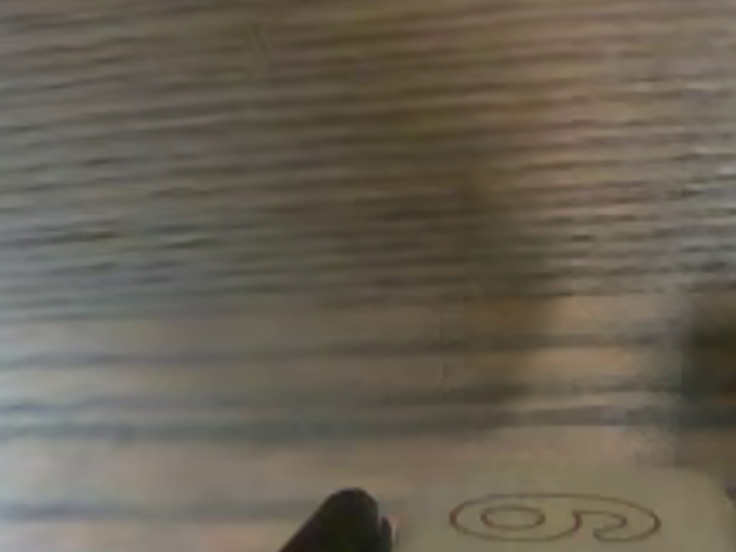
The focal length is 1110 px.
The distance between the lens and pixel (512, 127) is 4.6 inches.
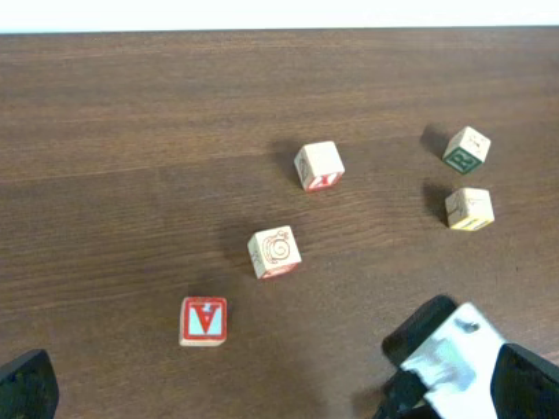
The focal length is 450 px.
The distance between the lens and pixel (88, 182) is 14.2 inches.
